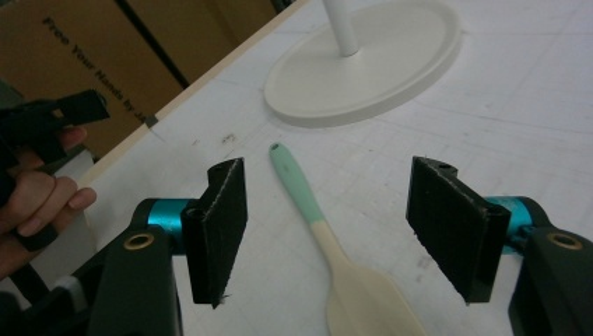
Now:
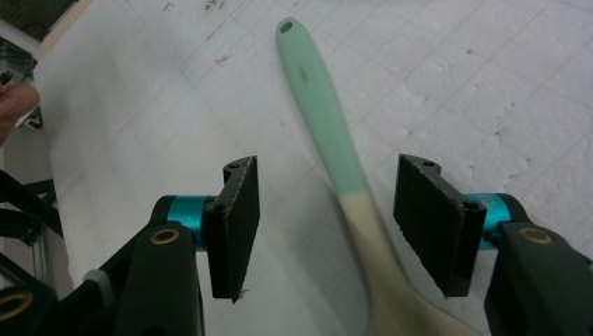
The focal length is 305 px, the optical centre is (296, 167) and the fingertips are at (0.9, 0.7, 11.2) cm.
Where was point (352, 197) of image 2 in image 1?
[317, 224]
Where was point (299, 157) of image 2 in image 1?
[287, 212]
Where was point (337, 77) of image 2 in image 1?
[305, 169]
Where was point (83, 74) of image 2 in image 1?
[126, 191]
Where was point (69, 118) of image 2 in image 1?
[112, 222]
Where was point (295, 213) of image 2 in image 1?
[285, 241]
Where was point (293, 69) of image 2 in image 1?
[279, 166]
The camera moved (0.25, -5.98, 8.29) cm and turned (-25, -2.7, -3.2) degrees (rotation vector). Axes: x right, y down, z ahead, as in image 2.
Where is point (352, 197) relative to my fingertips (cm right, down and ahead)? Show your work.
In image 1: (317, 224)
Lens distortion: small
Corrected for the turn = (317, 224) rotated by (25, 2.7, 3.2) degrees = (333, 90)
Parallax in y = 90 − 197 = -107 px
Pixels from centre = 90 − 167 = -77 px
Depth = (focal length × move down − pixels from centre × move ahead) / parallax = (305 × (-5.98) − (-77) × 8.29) / (-107) = (-1823.9 − (-638.33)) / (-107) = -1185.57 / (-107) = 11.1 cm
Right of the camera = (x − centre x) × depth / focal length = (352 − 296) × 11.1 / 305 = 2.0 cm
Down from the camera = (y − centre y) × depth / focal length = (197 − 167) × 11.1 / 305 = 1.1 cm
From the fingertips = (right, down, depth) − fingertips = (2.0, 1.1, 11.1) − (0.9, 0.7, 11.2) = (1.1, 0.4, -0.1) cm
If I closed now, would that point be between the fingertips? yes
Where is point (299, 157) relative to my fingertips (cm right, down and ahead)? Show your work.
In image 1: (287, 212)
Lens distortion: small
Corrected for the turn = (287, 212) rotated by (25, 2.7, 3.2) degrees = (303, 76)
Parallax in y = 76 − 157 = -81 px
Pixels from centre = 76 − 167 = -91 px
Depth = (focal length × move down − pixels from centre × move ahead) / parallax = (305 × (-5.98) − (-91) × 8.29) / (-81) = (-1823.9 − (-754.39)) / (-81) = -1069.51 / (-81) = 13.2 cm
Right of the camera = (x − centre x) × depth / focal length = (299 − 296) × 13.2 / 305 = 0.1 cm
Down from the camera = (y − centre y) × depth / focal length = (157 − 167) × 13.2 / 305 = -0.4 cm
From the fingertips = (right, down, depth) − fingertips = (0.1, -0.4, 13.2) − (0.9, 0.7, 11.2) = (-0.8, -1.1, 2.0) cm
If I closed now, would that point be between the fingertips? no
